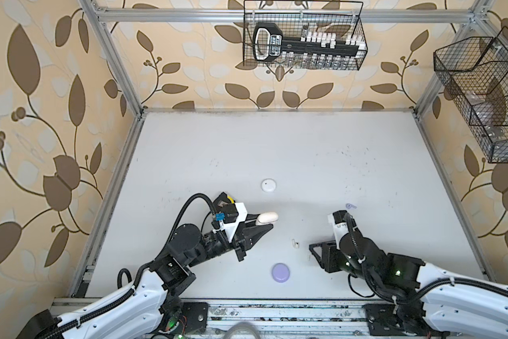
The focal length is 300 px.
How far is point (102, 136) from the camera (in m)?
1.01
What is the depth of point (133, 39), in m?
1.02
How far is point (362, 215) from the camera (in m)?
0.98
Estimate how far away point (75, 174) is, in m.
0.88
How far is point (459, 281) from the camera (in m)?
0.52
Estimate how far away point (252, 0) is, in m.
0.90
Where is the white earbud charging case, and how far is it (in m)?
(268, 185), 0.984 m
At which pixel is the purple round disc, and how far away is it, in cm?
(280, 272), 81.7 cm
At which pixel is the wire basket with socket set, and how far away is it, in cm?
(278, 35), 82.6 cm
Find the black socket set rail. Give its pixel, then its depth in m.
(269, 45), 0.857 m
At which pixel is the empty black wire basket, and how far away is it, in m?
(494, 76), 0.824 m
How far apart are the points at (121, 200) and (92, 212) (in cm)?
9.1
